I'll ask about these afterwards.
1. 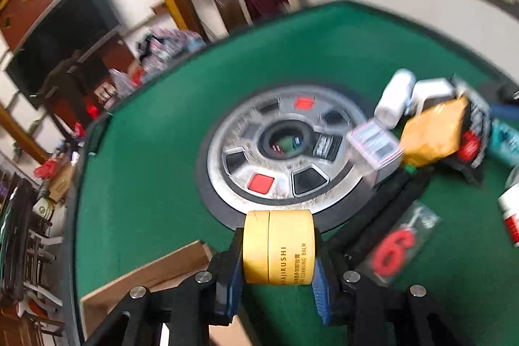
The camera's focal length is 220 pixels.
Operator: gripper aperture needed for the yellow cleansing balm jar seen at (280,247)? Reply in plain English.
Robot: The breadth of the yellow cleansing balm jar seen at (280,247) is about 3.3cm.
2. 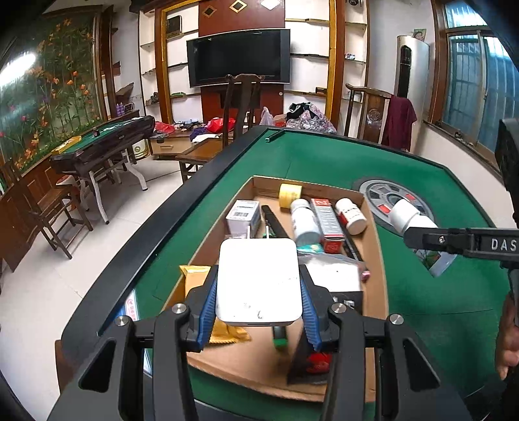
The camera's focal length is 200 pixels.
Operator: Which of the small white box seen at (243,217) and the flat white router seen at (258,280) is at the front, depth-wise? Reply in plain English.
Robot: Out of the small white box seen at (243,217) and the flat white router seen at (258,280), closest to the camera is the flat white router.
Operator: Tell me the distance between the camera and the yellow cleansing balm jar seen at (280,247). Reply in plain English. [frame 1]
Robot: Measured from the camera, the yellow cleansing balm jar seen at (280,247) is 9.7cm away.
